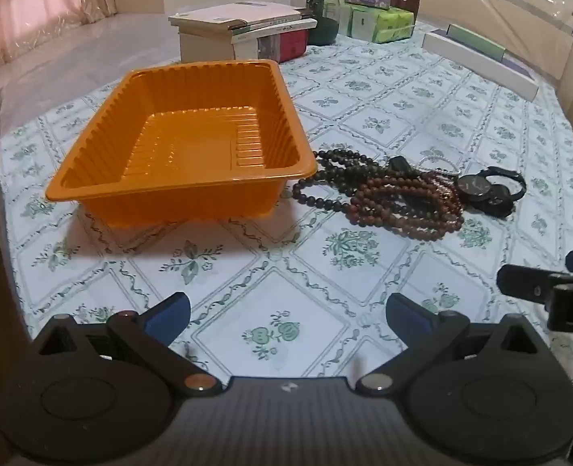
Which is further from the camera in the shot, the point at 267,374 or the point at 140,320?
the point at 267,374

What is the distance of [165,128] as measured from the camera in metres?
0.351

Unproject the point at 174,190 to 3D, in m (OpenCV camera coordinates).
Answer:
(-0.083, -0.031, 0.211)

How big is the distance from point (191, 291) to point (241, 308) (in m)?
0.039

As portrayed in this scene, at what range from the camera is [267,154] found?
1.001ft

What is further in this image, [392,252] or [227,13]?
[227,13]

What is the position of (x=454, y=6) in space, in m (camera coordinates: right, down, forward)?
(0.948, -1.270, 1.138)

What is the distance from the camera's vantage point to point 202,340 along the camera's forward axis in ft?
0.624

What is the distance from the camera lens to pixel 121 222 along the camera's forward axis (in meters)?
0.237

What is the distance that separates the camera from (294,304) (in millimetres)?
214

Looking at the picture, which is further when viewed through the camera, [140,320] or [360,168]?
[360,168]

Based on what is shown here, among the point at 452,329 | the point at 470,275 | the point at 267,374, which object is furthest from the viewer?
the point at 470,275

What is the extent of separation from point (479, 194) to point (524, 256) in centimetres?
8.7

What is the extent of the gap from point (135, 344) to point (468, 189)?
33.0cm

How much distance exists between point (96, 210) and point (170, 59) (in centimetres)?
47.9

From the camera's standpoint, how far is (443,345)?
7.1 centimetres

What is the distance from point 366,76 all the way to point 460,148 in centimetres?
23.7

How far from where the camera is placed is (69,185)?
19.9 cm

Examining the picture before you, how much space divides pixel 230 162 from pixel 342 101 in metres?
0.219

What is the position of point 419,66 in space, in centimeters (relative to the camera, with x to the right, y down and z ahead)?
(30.7, -38.4, 57.0)

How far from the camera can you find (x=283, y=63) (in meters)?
0.524

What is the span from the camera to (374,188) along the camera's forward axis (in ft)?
0.893

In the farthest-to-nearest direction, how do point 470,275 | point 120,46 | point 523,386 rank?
1. point 120,46
2. point 470,275
3. point 523,386
